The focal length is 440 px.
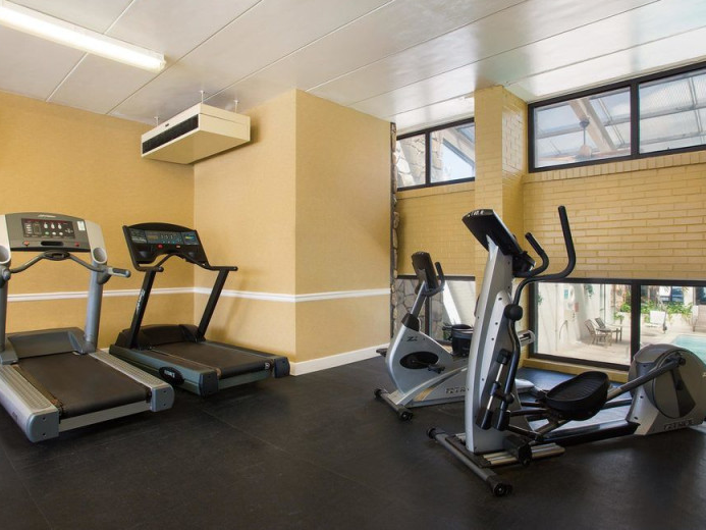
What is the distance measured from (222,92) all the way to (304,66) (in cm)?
112

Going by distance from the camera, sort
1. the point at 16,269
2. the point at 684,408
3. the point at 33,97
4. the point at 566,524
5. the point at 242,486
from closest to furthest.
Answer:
the point at 566,524 < the point at 242,486 < the point at 684,408 < the point at 16,269 < the point at 33,97

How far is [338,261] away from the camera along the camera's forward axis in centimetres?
511

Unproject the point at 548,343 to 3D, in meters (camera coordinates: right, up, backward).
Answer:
(2.21, -0.89, -4.82)

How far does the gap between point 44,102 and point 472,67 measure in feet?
15.2

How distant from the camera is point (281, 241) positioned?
188 inches

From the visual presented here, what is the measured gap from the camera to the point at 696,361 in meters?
2.97

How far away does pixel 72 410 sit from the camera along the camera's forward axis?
2.94 meters

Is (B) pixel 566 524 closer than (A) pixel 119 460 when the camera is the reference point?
Yes

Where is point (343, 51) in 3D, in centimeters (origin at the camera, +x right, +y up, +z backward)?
(-8, 187, -382)

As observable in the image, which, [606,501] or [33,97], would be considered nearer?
[606,501]

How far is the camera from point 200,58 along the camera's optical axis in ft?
13.0

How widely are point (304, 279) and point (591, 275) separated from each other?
3.00m

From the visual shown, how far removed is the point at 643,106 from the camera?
13.6 feet

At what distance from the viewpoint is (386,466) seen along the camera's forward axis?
2.60 meters

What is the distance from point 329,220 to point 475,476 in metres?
3.22

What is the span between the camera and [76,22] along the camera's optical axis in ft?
11.3

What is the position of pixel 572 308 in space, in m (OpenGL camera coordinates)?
(2.40, -0.47, -4.66)

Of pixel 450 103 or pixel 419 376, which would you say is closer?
pixel 419 376

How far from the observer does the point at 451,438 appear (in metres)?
2.80

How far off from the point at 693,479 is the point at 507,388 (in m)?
1.12

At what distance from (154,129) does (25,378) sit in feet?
9.95

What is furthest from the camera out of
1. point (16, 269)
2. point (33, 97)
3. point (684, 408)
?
point (33, 97)
